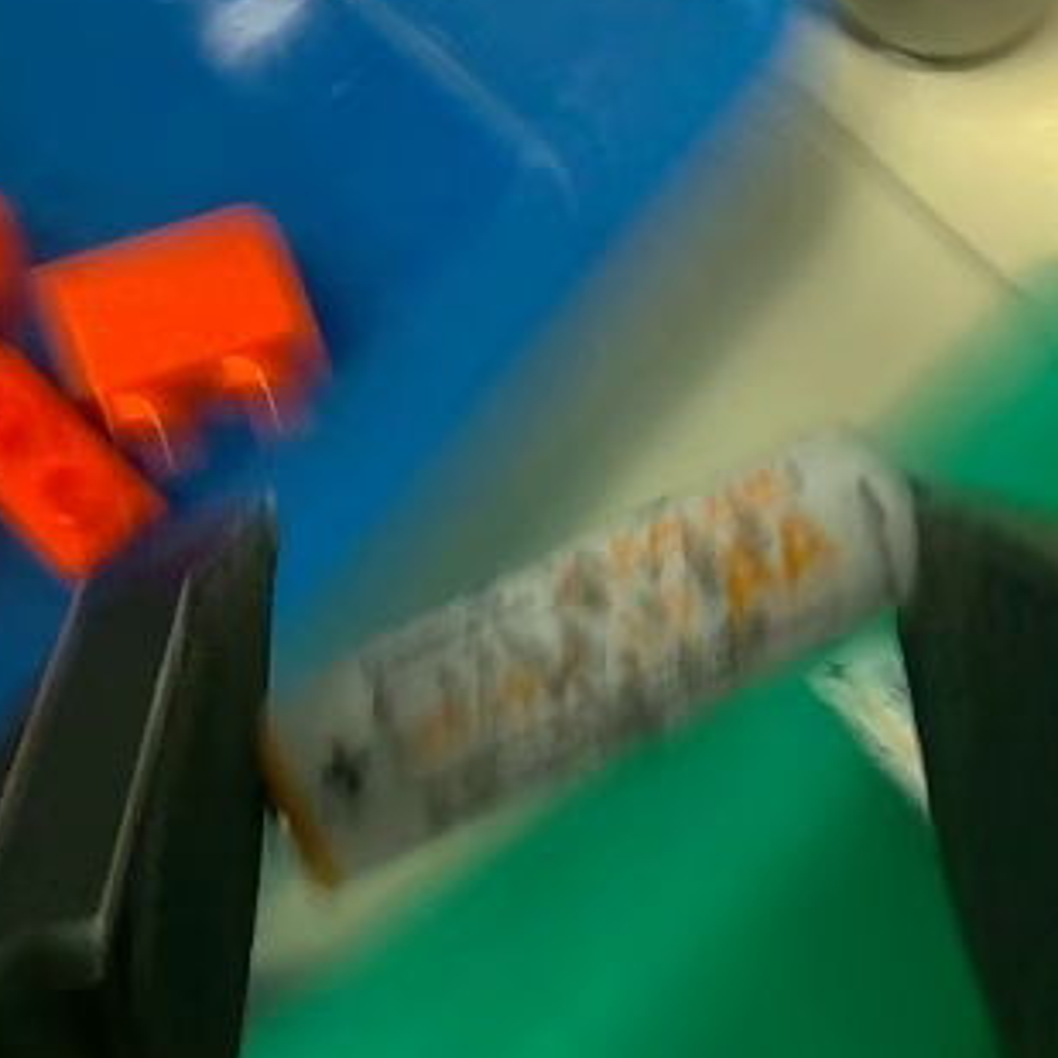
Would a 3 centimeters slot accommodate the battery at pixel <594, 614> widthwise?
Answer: Yes.
